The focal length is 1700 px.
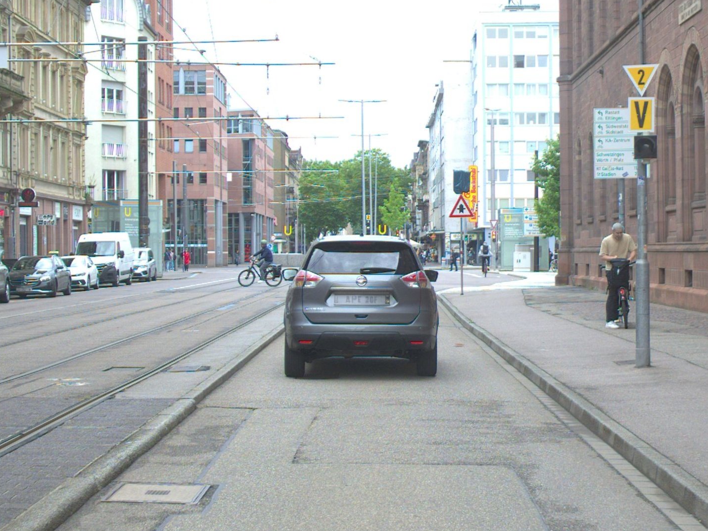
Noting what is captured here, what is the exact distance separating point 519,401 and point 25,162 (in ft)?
203

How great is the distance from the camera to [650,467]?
11889 millimetres

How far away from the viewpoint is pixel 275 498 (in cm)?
1050

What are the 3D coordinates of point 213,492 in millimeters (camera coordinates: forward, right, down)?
(10837, -895, 1431)

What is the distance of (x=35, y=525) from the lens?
29.1 feet

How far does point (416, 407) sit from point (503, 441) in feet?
9.52

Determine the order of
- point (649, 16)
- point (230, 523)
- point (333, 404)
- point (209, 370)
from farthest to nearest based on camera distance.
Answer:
point (649, 16) → point (209, 370) → point (333, 404) → point (230, 523)

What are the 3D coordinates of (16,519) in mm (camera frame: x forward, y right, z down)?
(9091, -1794, 1344)

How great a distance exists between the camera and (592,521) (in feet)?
31.7

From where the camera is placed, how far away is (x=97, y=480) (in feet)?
34.9

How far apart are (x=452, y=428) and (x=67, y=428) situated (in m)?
3.26

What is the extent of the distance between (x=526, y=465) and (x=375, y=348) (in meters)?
7.04

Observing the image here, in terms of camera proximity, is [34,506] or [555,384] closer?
[34,506]

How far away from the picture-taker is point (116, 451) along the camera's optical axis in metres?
12.0

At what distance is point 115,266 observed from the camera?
75.7 m

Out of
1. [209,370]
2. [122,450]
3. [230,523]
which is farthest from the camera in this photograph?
[209,370]

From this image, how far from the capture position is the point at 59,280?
58799 millimetres

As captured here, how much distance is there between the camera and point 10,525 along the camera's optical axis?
8842 mm

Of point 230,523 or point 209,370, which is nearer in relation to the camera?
point 230,523

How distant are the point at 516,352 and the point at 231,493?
1475cm

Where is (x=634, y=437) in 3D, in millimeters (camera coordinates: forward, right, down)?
(13048, 2158, 1312)

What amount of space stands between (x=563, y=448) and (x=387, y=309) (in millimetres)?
6123
